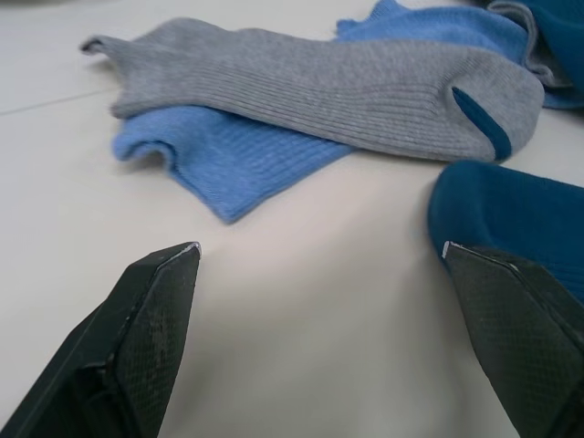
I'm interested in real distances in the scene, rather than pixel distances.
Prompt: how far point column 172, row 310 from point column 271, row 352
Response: Around 31 mm, point to point.

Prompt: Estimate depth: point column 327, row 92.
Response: 156 mm from the camera.

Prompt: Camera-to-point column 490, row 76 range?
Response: It's about 160 mm away.

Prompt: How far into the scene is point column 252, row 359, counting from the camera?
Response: 95 mm.

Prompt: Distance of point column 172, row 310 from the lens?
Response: That's 79 mm.

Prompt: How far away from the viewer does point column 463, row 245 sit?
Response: 94 mm, roughly.

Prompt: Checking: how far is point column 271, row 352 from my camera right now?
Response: Around 97 mm.

